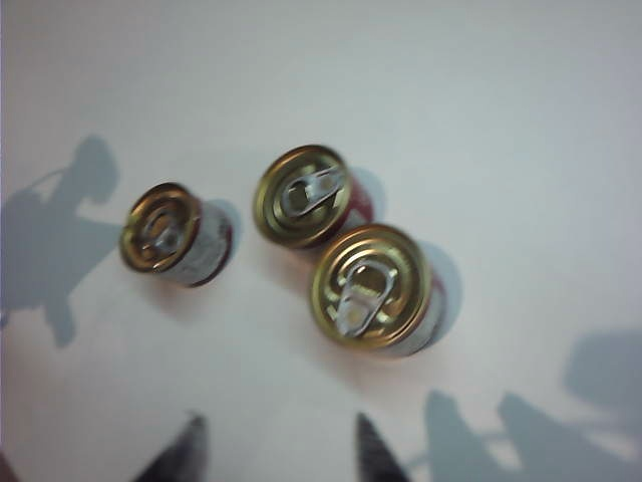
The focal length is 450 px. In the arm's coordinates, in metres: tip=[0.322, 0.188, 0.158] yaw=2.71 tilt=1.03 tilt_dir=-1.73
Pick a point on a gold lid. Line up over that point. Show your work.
Gold lid: at (371, 288)
Going straight down, the gripper lands at: (428, 434)
Error right in the picture: about -0.011 m
Error up in the picture: about 0.054 m
Picture right, in the arm's axes = (cos(yaw), sin(yaw)) = (cos(2.71), sin(2.71)) = (-0.908, 0.418)
Picture up, in the arm's axes = (-sin(yaw), cos(yaw)) = (-0.418, -0.908)
Move = error right * picture right + error up * picture up = -0.011 * (-0.908, 0.418) + 0.054 * (-0.418, -0.908) = (-0.013, -0.054) m
Goal = tip + move = (0.322, 0.188) + (-0.013, -0.054) = (0.309, 0.134) m
Length of the move = sqrt((-0.013)^2 + (-0.054)^2) = 0.056 m
Lined up to begin with (within 0.02 m)? 0.056 >= 0.02, so no
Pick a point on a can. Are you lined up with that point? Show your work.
Can: at (175, 236)
Going straight down, the gripper lands at: (428, 434)
Error right in the picture: about -0.125 m
Error up in the picture: about 0.099 m
Picture right, in the arm's axes = (cos(yaw), sin(yaw)) = (cos(2.71), sin(2.71)) = (-0.908, 0.418)
Picture up, in the arm's axes = (-sin(yaw), cos(yaw)) = (-0.418, -0.908)
Move = error right * picture right + error up * picture up = -0.125 * (-0.908, 0.418) + 0.099 * (-0.418, -0.908) = (0.072, -0.142) m
Goal = tip + move = (0.322, 0.188) + (0.072, -0.142) = (0.394, 0.046) m
Length of the move = sqrt(0.072^2 + (-0.142)^2) = 0.159 m
Lined up (within 0.02 m)? 0.159 >= 0.02, so no
